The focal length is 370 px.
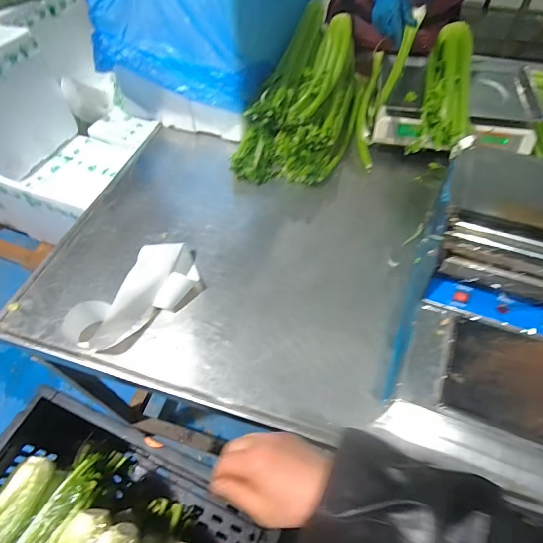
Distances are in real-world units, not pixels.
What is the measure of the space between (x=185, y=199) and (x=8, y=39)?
826 mm

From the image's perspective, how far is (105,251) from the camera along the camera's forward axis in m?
0.71

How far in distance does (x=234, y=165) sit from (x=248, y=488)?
0.63 meters

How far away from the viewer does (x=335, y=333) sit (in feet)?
1.99

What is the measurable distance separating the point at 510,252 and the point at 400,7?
0.68m

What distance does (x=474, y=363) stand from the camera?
1.520ft

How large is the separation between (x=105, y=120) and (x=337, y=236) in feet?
3.96

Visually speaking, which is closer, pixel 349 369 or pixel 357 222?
pixel 349 369

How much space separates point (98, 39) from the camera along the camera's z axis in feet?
2.40

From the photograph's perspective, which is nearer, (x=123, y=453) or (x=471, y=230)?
(x=471, y=230)

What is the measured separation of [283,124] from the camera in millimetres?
795

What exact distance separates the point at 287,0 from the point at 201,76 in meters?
0.27

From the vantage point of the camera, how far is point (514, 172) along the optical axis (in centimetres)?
54.8

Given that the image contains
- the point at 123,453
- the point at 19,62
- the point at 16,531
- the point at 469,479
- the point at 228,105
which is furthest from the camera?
the point at 19,62

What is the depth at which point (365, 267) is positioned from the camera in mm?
678

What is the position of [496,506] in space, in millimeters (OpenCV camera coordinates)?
(166, 174, 272)

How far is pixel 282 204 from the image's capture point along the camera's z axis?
787 mm

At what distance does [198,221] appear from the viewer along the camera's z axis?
770 millimetres

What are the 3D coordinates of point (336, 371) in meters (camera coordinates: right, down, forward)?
(0.101, 0.154, 0.568)

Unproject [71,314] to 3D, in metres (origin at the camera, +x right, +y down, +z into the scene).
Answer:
(-0.312, 0.067, 0.574)

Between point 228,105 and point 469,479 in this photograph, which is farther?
point 228,105

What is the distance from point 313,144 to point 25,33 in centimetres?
99.3

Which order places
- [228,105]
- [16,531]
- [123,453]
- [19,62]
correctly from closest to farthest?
[16,531], [123,453], [228,105], [19,62]
